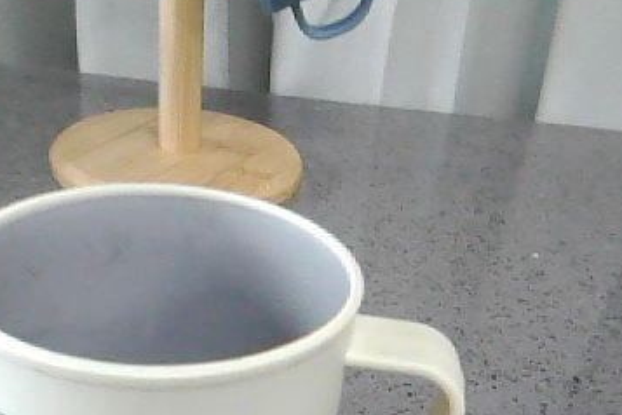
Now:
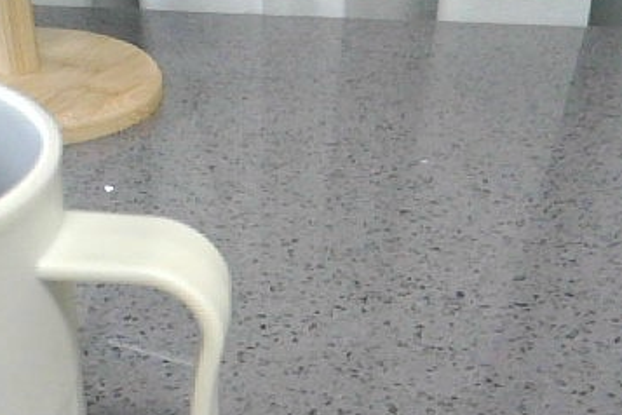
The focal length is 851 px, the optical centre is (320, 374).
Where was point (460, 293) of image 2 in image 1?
[576, 378]
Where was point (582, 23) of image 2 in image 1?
out of view
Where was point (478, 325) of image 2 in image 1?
[593, 407]
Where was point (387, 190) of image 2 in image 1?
[505, 280]
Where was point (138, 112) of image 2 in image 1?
[284, 193]
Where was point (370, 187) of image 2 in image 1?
[490, 276]
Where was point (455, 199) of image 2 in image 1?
[565, 292]
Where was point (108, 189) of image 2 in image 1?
hidden
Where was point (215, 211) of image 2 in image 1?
hidden
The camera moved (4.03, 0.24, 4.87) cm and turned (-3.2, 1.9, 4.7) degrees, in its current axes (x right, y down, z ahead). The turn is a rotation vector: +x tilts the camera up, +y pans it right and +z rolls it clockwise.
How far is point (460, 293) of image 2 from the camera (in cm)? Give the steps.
Same point in image 1: (576, 378)
Lens distortion: small
Corrected for the turn = (576, 378) rotated by (3.2, -1.9, -4.7) degrees = (544, 311)
Parallax in x = 544 − 460 = 84 px
Pixels from centre = 544 − 320 = 224 px
Depth = (focal length × move right − pixels from centre × move ahead) / parallax = (851 × 4.03 − 224 × 4.87) / 84 = (3429.53 − 1090.88) / 84 = 2338.65 / 84 = 27.8 cm
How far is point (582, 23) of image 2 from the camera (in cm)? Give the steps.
Same point in image 1: out of view, so can't triangulate
Depth ≈ 53.1 cm
